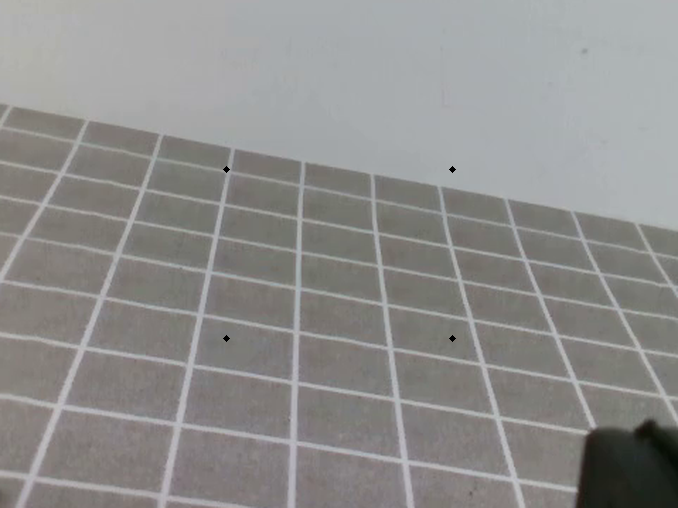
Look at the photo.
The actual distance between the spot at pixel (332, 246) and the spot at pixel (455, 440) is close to 6.8 inches.
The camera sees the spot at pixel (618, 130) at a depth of 25.2 inches.
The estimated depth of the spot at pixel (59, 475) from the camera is 14.1 inches.
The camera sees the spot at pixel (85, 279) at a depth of 18.6 inches.
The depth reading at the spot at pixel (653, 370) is 21.4 inches.
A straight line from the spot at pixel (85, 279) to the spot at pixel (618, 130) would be 15.6 inches long.
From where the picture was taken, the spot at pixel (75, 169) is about 22.4 inches away.
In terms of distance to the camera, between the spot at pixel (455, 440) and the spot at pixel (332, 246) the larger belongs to the spot at pixel (332, 246).
